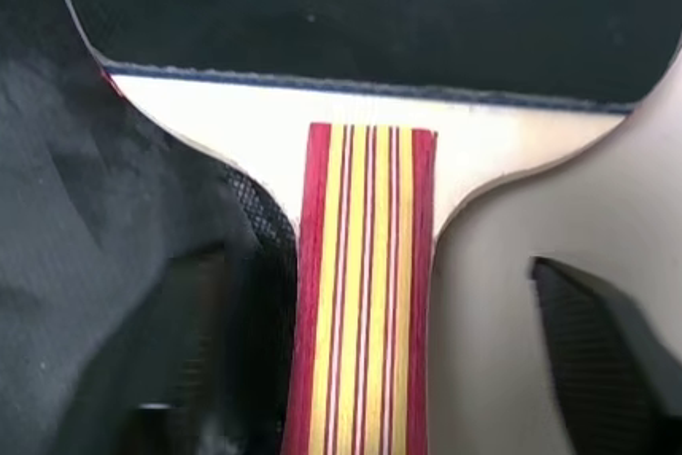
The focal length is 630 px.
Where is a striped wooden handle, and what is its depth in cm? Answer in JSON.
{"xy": [364, 328], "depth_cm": 11.9}
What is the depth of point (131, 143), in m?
0.148
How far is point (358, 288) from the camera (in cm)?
12.2
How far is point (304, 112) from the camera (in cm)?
14.1
